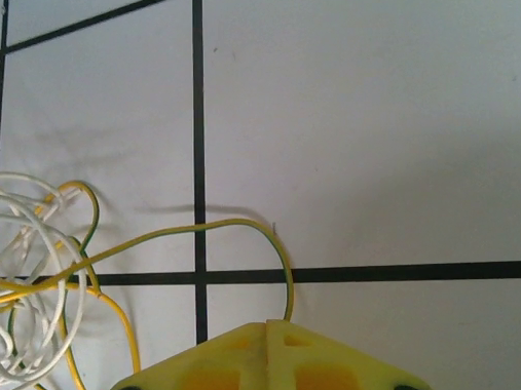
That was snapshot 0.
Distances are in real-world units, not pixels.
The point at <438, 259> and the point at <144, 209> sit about 9.1 cm from each other.
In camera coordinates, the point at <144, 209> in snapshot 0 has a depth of 13.6 cm.
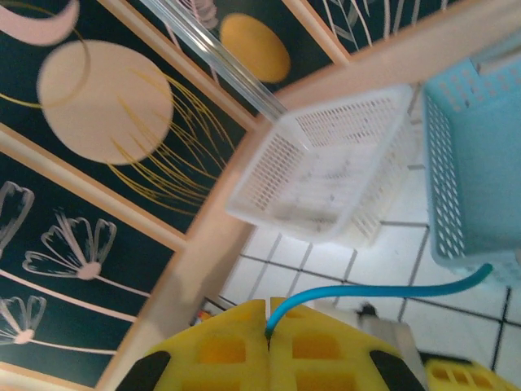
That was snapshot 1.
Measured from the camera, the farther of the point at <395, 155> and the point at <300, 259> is the point at <300, 259>.
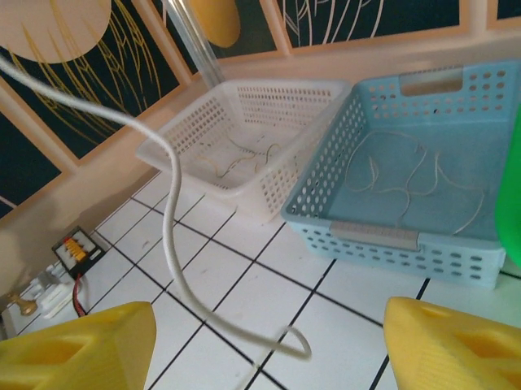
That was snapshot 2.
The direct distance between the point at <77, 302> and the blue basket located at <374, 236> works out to 45.8 cm.
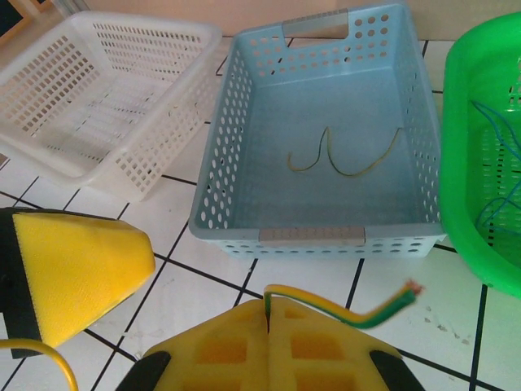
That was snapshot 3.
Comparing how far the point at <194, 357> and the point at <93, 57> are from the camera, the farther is the point at <93, 57>.
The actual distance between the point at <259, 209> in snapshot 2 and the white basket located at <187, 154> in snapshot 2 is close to 30.3 cm.
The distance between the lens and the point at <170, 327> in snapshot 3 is 31.9 cm.
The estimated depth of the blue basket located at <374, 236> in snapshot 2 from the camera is 28.6 cm.
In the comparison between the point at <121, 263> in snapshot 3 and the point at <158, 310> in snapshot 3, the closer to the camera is the point at <121, 263> in snapshot 3.
